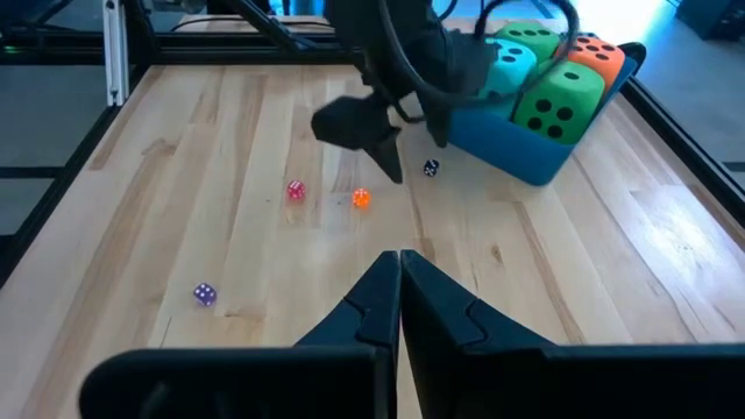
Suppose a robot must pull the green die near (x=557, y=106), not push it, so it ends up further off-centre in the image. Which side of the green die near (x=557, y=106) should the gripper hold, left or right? right
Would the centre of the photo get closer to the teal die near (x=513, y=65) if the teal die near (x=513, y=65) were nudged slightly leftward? yes
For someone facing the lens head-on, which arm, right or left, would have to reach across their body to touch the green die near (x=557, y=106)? right
